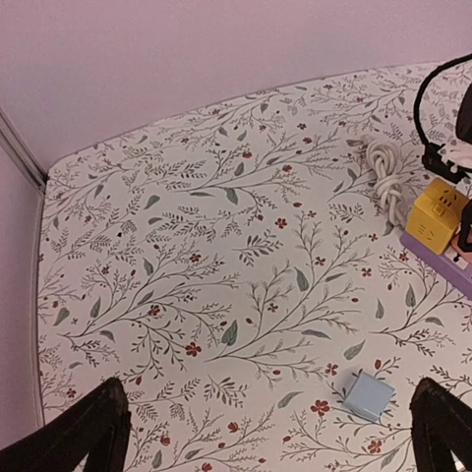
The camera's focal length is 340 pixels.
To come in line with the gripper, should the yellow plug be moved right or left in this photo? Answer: left
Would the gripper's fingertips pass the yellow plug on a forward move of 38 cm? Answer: yes
